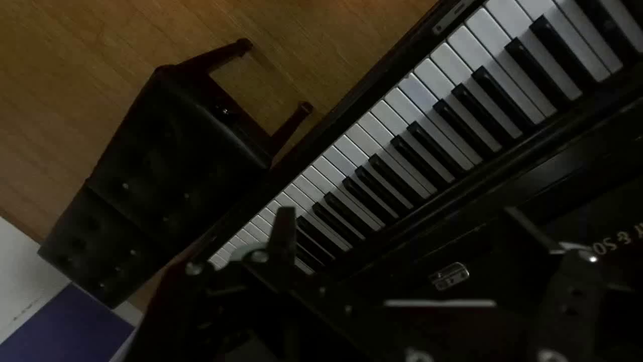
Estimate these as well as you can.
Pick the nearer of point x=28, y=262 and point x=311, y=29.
Point x=311, y=29 sits closer.

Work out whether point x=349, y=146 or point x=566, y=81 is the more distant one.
Point x=349, y=146 is further.

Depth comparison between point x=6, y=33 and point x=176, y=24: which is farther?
Point x=6, y=33 is further away.

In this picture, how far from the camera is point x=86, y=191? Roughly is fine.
Maybe 112 cm.

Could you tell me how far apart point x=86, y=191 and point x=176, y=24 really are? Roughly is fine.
Just about 64 cm.

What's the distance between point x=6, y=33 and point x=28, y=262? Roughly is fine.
Somewhere around 128 cm.

